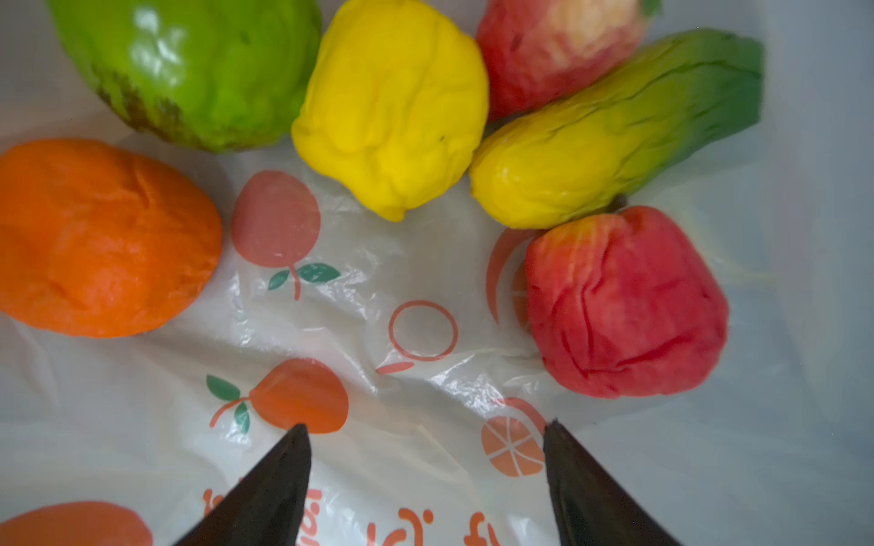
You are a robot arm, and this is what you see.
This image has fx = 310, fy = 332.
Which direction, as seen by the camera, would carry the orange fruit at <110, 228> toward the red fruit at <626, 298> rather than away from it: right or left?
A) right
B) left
A
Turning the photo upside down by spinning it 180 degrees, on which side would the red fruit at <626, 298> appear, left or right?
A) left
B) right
A
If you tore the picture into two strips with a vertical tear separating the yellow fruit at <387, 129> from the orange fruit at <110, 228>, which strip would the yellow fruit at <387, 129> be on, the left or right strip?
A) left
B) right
B
